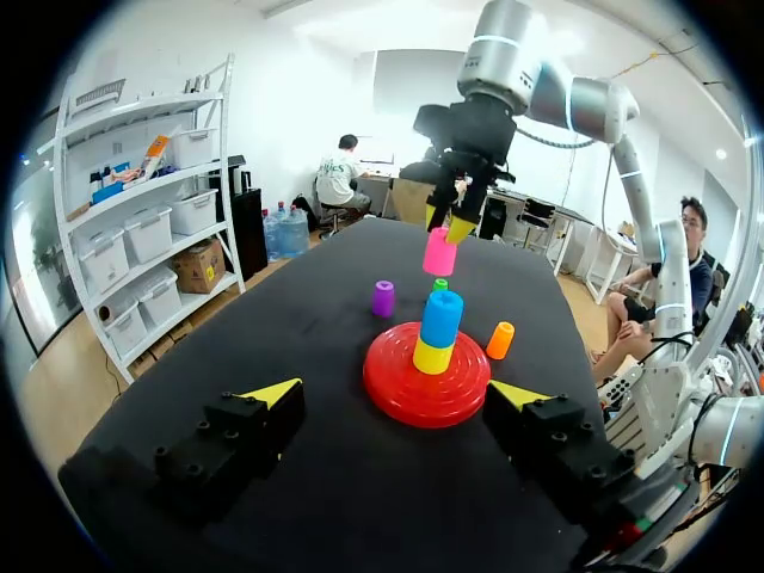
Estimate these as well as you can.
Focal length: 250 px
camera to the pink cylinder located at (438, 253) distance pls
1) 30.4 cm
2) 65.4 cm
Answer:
1
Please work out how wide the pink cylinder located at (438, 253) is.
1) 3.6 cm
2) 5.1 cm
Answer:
1
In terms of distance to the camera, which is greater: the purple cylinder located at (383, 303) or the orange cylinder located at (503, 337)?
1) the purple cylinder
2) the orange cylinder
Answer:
1
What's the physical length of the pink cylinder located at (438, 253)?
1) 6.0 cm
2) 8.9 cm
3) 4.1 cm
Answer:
1
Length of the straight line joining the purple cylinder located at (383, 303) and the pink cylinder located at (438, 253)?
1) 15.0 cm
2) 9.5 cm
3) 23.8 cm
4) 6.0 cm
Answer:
1
